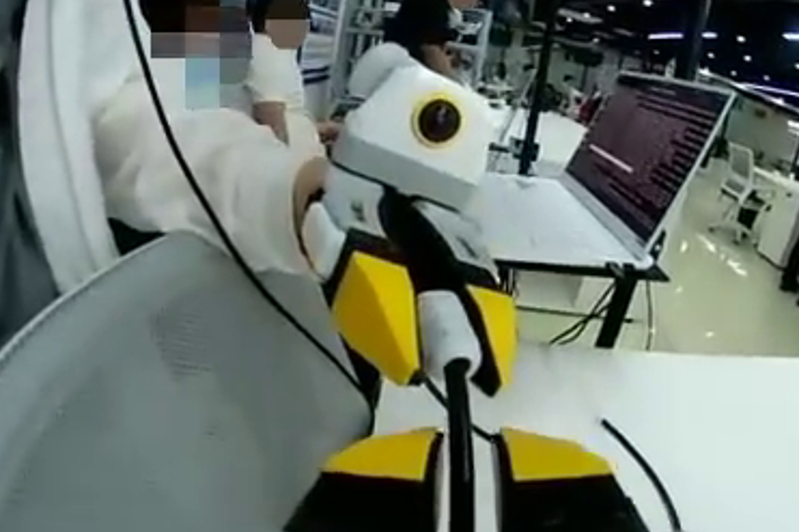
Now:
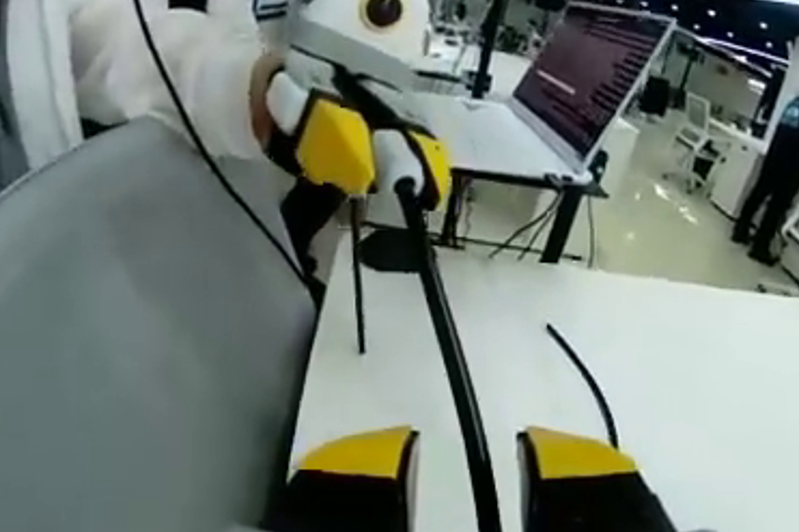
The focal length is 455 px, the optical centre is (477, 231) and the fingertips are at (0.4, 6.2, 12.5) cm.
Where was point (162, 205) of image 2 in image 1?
[206, 321]
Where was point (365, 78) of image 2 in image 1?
[418, 199]
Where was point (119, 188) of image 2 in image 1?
[158, 306]
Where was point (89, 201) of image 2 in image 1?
[128, 322]
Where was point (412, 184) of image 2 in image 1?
[466, 366]
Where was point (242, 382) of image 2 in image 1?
[290, 486]
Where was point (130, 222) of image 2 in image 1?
[174, 340]
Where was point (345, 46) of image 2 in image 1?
[395, 163]
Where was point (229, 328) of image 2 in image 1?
[281, 444]
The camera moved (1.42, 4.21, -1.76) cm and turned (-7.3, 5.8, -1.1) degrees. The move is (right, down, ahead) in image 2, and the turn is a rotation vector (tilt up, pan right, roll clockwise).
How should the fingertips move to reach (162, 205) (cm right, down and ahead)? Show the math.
Same point in image 1: (206, 321)
Lens distortion: too large to triangulate
Depth by eye ≈ 25.2 cm
Right of the camera ≈ -21.1 cm
Down from the camera ≈ -1.7 cm
Offset = (right, down, depth) - fingertips = (-21.1, -1.7, 25.2) - (0.4, 6.2, 12.5) = (-21.5, -7.9, 12.7) cm
Is that point where the fingertips would close? no
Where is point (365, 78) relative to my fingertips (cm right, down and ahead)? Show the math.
Same point in image 1: (418, 199)
Lens distortion: too large to triangulate
Depth by eye ≈ 23.2 cm
Right of the camera ≈ -6.1 cm
Down from the camera ≈ -8.3 cm
Offset = (right, down, depth) - fingertips = (-6.1, -8.3, 23.2) - (0.4, 6.2, 12.5) = (-6.5, -14.5, 10.7) cm
Is that point where the fingertips would close? no
